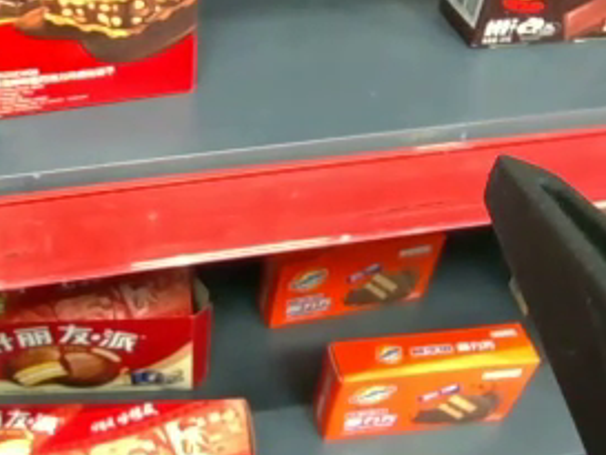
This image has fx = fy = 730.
Input: depth of the spot at (236,238)
A) 1.910 m
B) 0.581 m
C) 0.321 m
D) 1.053 m
Output: C) 0.321 m
Input: Give the depth of the spot at (269,9) relative to the camera.
A) 0.661 m
B) 0.393 m
Output: B) 0.393 m
Input: i need the depth for the spot at (145,451)
A) 0.320 m
B) 0.498 m
Output: B) 0.498 m
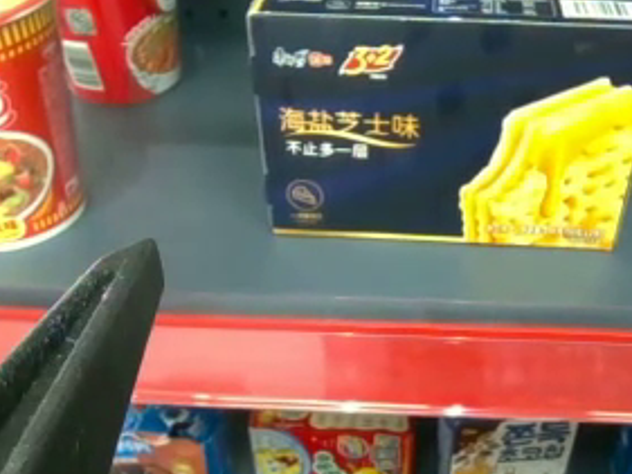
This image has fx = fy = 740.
Input: depth of the spot at (140,68)
A) 0.429 m
B) 0.258 m
Output: A) 0.429 m
Input: Give the depth of the spot at (19,1) relative to the camera.
A) 0.157 m
B) 0.086 m
C) 0.526 m
D) 0.287 m
Output: D) 0.287 m
Input: i need the depth for the spot at (237,338)
A) 0.163 m
B) 0.477 m
C) 0.278 m
Output: C) 0.278 m
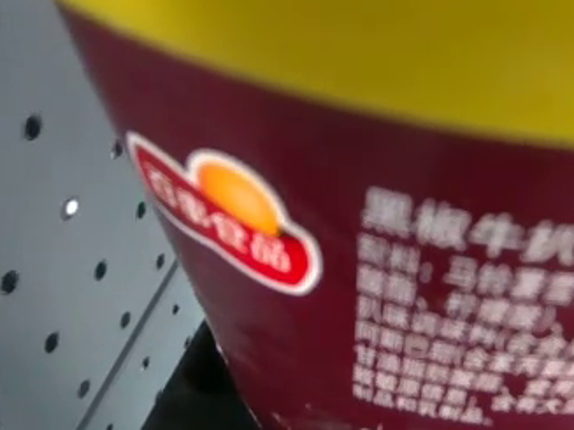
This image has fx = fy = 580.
Input: depth of the spot at (51,37)
A) 0.133 m
B) 0.246 m
C) 0.072 m
Output: A) 0.133 m
Input: Give the depth of the spot at (48,141) relative to the camera.
A) 0.138 m
B) 0.278 m
C) 0.196 m
D) 0.394 m
Output: A) 0.138 m
Input: i need the depth for the spot at (55,334)
A) 0.156 m
B) 0.293 m
C) 0.550 m
Output: A) 0.156 m
